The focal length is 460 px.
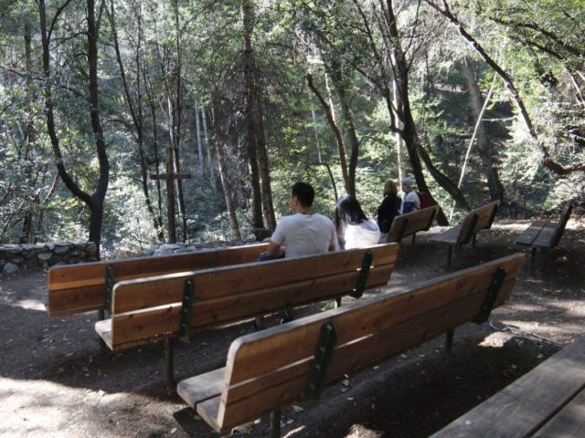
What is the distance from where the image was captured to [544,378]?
1938mm

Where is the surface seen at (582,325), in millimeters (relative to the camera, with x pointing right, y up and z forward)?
(2656, -974, 4215)

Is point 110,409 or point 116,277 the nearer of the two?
point 110,409

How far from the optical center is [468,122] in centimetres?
2633

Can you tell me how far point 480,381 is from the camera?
3.11m

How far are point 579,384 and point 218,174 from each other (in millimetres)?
31175

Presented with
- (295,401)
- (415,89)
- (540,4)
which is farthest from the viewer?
(415,89)

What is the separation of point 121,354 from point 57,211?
1279cm

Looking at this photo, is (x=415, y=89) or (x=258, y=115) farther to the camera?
(x=415, y=89)

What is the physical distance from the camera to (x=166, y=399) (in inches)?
124

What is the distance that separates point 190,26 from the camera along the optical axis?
13.6m

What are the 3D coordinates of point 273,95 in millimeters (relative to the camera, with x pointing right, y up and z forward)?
(-493, 3258, 12117)

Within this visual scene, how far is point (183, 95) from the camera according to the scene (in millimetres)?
20031

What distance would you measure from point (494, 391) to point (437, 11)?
7925 mm

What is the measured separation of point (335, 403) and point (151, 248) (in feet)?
23.6

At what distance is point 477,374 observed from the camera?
321 cm

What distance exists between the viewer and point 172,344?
3334mm

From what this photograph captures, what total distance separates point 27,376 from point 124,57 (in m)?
17.4

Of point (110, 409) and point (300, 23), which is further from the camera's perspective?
point (300, 23)

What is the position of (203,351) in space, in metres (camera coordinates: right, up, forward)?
(-0.77, -1.16, 4.00)

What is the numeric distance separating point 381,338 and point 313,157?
22057 mm

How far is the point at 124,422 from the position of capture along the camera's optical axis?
2.91 meters

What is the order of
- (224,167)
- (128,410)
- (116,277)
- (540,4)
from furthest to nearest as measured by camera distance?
(224,167) → (540,4) → (116,277) → (128,410)
